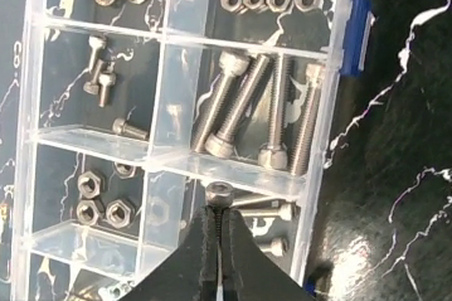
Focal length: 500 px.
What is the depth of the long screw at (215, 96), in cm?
22.8
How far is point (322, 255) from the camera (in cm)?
21.8
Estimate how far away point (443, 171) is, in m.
0.196
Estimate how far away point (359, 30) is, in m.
0.163
